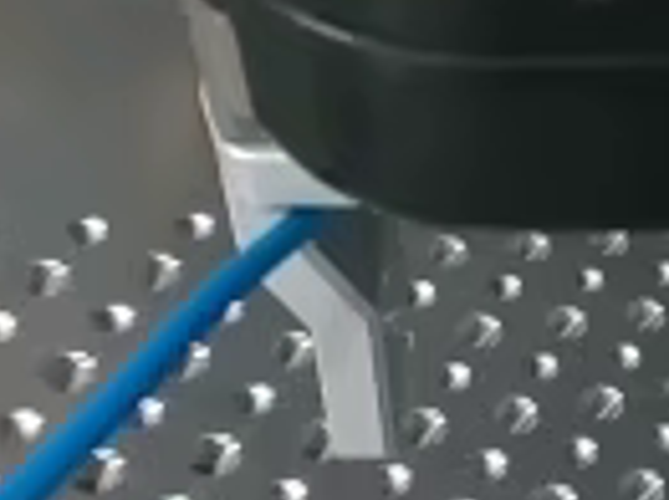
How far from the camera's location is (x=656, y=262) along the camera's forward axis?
331 mm

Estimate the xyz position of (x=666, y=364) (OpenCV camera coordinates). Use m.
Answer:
(0.068, 0.023, 0.311)

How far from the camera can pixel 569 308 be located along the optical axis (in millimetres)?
314

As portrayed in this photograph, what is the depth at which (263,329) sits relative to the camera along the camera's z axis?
28.8 cm

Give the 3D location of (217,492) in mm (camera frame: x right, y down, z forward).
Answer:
(-20, 41, 263)

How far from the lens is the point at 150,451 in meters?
0.27

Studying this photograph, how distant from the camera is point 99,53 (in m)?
0.32

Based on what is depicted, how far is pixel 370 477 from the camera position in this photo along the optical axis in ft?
0.90

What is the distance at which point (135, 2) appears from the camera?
33.4 cm

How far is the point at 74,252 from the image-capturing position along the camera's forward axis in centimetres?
28.7

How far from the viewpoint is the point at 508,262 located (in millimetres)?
317

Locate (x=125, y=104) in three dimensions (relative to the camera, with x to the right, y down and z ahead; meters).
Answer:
(-0.040, -0.028, 0.314)
